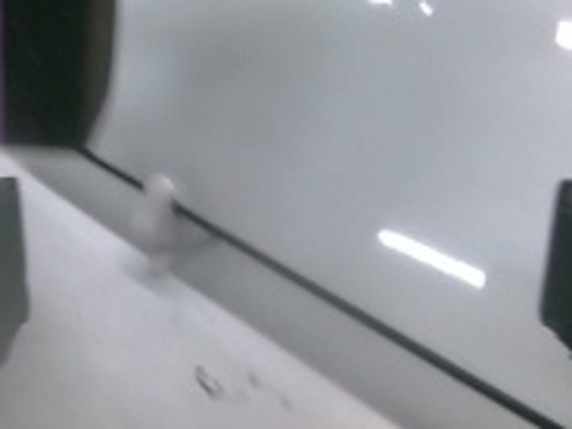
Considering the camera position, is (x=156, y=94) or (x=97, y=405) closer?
(x=97, y=405)

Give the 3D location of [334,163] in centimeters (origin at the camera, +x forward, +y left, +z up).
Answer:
(19.3, -1.3, 1.5)

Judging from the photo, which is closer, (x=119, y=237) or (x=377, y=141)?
(x=377, y=141)

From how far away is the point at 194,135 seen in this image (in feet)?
0.734

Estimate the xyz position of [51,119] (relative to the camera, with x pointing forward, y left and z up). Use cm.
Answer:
(11.3, 4.1, 1.6)

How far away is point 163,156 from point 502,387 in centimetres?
12.9

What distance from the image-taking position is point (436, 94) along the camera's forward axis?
179 mm

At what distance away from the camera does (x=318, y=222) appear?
0.194 m

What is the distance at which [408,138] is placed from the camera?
182mm

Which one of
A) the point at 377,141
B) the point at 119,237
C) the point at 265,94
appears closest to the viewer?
the point at 377,141

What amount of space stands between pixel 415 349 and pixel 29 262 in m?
0.148

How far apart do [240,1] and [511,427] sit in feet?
0.491

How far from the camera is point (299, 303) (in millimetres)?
225

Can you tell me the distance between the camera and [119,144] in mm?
244

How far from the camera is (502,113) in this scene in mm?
169

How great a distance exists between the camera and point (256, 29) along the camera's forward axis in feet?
0.703

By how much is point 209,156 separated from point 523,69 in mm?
99

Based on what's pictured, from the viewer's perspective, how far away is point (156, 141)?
9.19 inches

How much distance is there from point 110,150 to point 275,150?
0.075 m

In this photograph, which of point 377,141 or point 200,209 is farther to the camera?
point 200,209

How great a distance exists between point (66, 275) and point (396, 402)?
0.403ft

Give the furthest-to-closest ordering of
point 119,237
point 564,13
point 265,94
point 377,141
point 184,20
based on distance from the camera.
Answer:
point 119,237 > point 184,20 > point 265,94 > point 377,141 > point 564,13

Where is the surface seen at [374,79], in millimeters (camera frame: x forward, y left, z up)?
(189, -24, 38)
